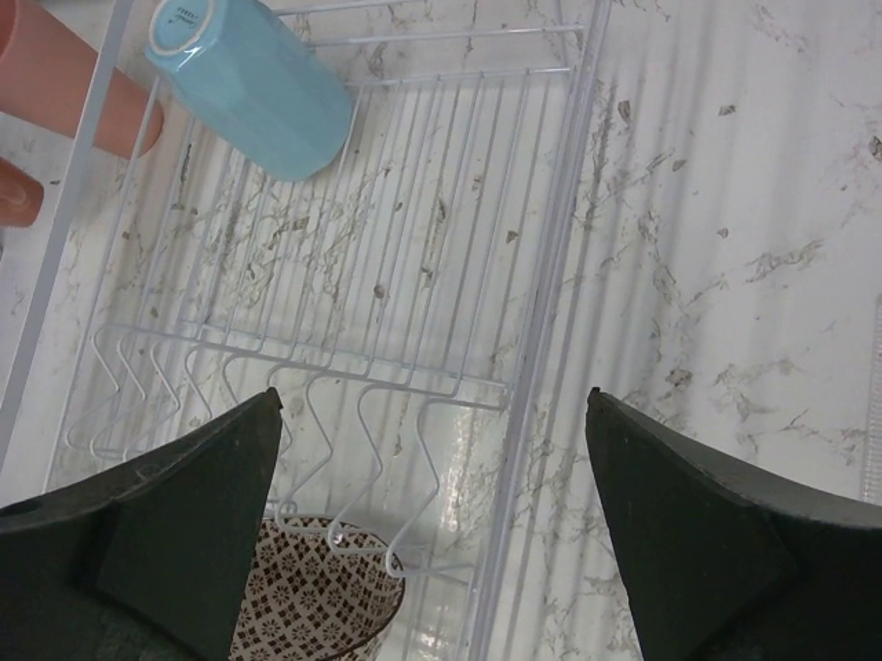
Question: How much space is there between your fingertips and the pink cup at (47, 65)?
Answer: roughly 41.2 centimetres

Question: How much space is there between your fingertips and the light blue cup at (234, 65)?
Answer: roughly 24.1 centimetres

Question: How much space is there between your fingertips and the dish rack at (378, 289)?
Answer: roughly 22.4 centimetres

